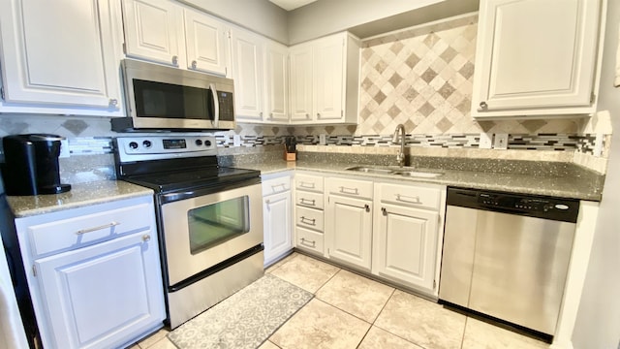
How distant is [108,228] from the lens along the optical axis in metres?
1.31

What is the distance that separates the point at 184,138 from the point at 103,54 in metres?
0.73

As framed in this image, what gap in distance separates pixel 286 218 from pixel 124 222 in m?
1.32

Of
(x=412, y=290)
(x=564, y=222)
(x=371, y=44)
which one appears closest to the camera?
(x=564, y=222)

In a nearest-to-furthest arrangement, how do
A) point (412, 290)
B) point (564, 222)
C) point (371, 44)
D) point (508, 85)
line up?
point (564, 222), point (508, 85), point (412, 290), point (371, 44)

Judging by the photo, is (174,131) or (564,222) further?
(174,131)

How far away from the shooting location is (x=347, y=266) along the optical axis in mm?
2266

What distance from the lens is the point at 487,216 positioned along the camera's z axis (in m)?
1.56

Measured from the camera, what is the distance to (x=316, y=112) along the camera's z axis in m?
2.62

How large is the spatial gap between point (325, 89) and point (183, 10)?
4.29 ft

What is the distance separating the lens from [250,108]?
2.39 meters

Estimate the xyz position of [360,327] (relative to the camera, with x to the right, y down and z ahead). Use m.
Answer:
(0.32, 0.96, 1.61)

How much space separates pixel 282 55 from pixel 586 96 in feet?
7.75

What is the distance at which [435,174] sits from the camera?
83.3 inches

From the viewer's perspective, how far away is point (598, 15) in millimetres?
1403

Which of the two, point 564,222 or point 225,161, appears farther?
point 225,161

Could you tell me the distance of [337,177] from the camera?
217 cm

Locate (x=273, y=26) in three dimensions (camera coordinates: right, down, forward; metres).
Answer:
(-0.36, -1.46, 2.54)

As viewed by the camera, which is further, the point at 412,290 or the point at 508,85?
the point at 412,290

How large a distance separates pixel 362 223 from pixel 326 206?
0.36m

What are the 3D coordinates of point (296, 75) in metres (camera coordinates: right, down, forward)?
(-0.14, -1.05, 2.71)

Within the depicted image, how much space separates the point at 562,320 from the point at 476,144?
48.4 inches

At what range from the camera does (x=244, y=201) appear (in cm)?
200
